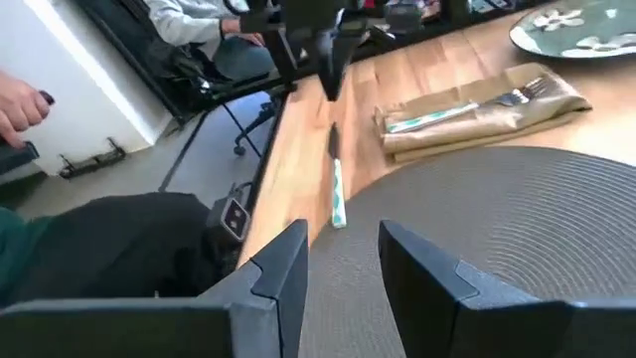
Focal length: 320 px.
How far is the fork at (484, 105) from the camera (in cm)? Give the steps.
Actual span ≈ 18.9 cm
Edges: (399, 133), (548, 85)
Span in the image = √((548 − 399)² + (133 − 85)²) = 157 px
Distance = focal length × actual span ÷ span in the image = 320 × 18.9 ÷ 157 = 38.5 cm
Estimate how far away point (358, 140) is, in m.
0.484
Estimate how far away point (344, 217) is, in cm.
38.3
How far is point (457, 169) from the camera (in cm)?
37.6
